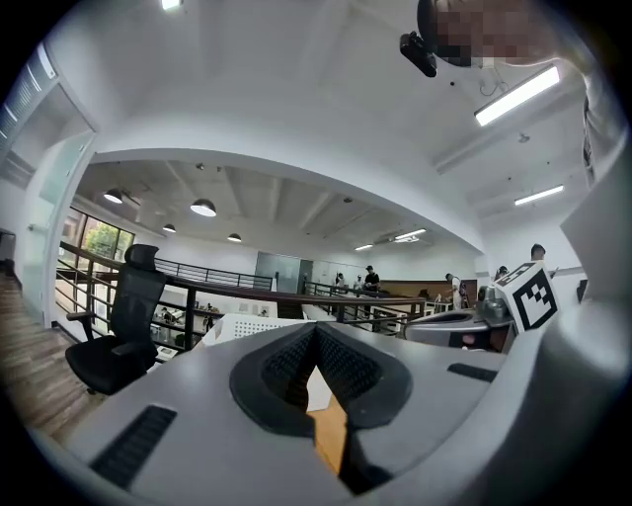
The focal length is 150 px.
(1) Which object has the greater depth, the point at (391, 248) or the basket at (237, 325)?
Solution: I'd go with the point at (391, 248).
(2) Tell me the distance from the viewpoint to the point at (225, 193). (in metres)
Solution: Depth: 4.349 m.
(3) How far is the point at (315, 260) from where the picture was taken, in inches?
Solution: Looks like 266.6 in.
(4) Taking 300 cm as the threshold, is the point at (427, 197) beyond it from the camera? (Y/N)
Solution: N
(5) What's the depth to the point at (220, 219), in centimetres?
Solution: Around 592.1 cm.
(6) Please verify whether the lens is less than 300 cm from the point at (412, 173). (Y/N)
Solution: Y
